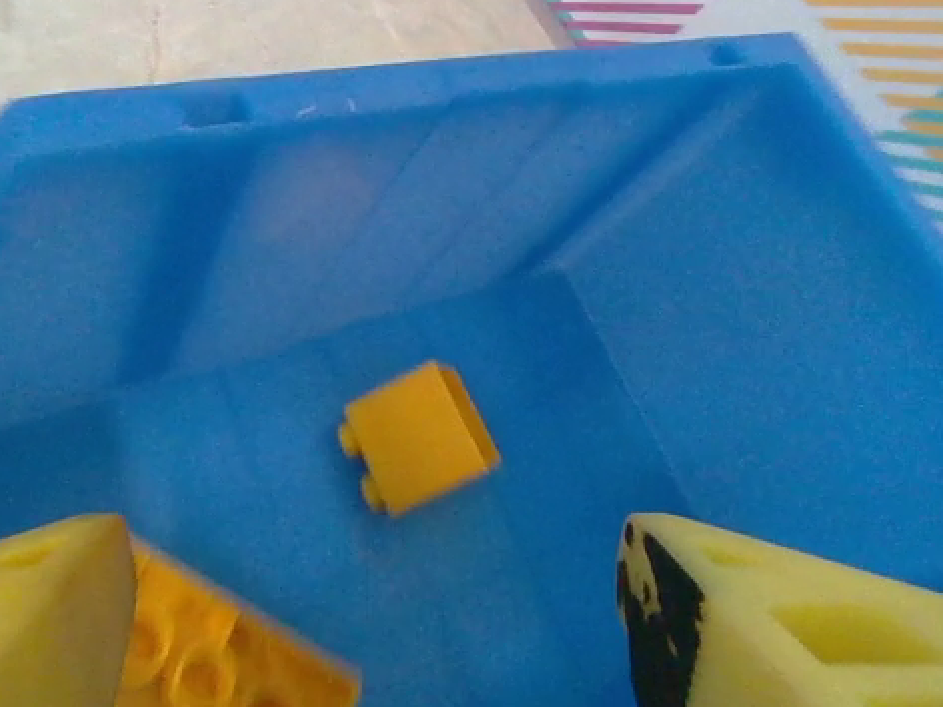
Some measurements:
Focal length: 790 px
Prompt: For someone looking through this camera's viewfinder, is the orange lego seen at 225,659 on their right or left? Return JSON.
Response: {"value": "left"}

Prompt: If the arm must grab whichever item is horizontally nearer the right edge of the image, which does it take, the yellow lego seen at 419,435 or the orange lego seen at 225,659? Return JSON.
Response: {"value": "the yellow lego"}

